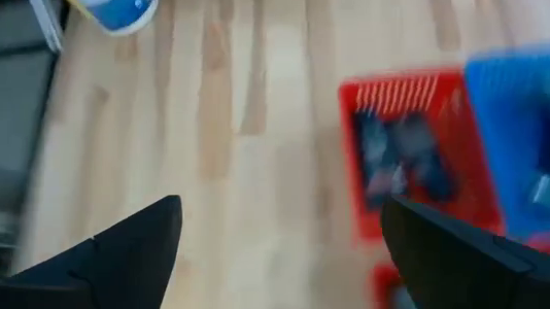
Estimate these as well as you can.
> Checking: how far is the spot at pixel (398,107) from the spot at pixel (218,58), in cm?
about 23 cm
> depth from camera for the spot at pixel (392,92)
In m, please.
about 0.33 m
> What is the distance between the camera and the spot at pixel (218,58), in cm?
about 43 cm
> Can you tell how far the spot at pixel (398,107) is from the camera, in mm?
about 347 mm
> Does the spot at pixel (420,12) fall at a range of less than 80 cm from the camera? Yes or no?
yes
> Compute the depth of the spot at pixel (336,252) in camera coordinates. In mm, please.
about 333 mm
